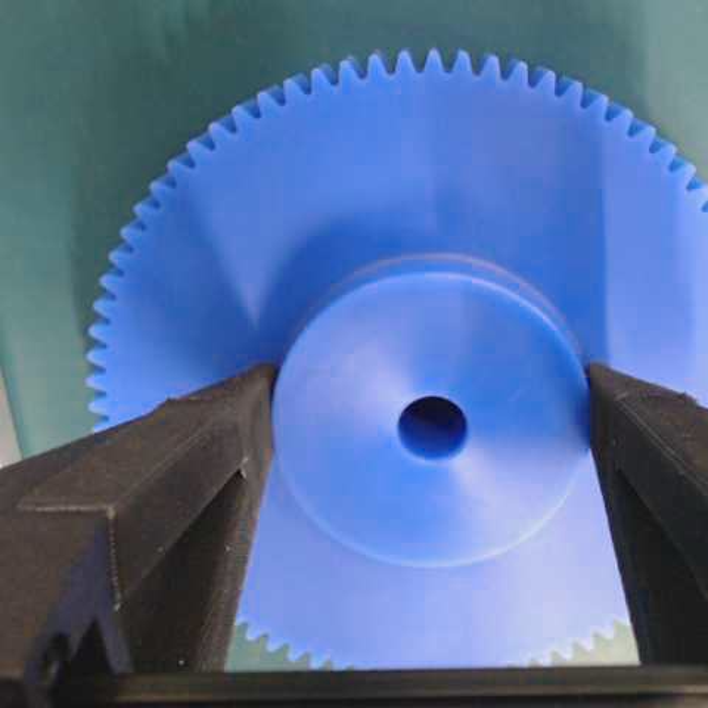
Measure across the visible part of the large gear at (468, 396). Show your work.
Actual size ~ 12.1 cm
Edge pixels: (258, 98), (625, 619)
Size in the image = sqrt((625 - 258)**2 + (619 - 98)**2) = 637 px
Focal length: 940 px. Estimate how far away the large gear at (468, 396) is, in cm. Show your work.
Distance = focal length * actual size / size in the image = 940 * 12.1 / 637 = 17.9 cm
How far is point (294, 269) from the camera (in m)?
0.17
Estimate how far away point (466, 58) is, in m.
0.16
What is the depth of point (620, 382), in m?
0.15
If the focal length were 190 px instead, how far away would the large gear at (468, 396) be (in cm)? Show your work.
Distance = focal length * actual size / size in the image = 190 * 12.1 / 637 = 3.6 cm
